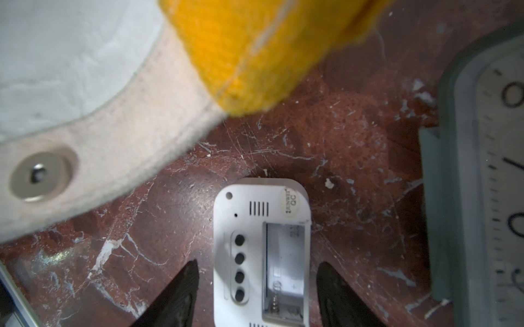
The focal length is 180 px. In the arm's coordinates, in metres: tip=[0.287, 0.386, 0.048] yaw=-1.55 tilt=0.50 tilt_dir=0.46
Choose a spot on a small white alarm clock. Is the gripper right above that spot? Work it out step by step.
Small white alarm clock: pixel (261, 254)
Where the gripper would land: (259, 262)
Gap right in the image ~ 0.001 m
Gap up in the image ~ 0.004 m
Image right, in the arm's axes = (cos(yaw), sin(yaw)) = (cos(-1.55), sin(-1.55)) = (0.021, -1.000)
Image up, in the arm's axes = (-sin(yaw), cos(yaw)) = (1.000, 0.021)
Move = gap right * image right + gap up * image up = 0.001 * (0.021, -1.000) + 0.004 * (1.000, 0.021) = (0.004, -0.001) m
Target = tip + move = (0.287, 0.386) + (0.004, -0.001) = (0.291, 0.385) m
Length of the move = sqrt(0.004**2 + (-0.001)**2) = 0.004 m
Lined up (within 0.02 m)? 0.004 < 0.02, so yes
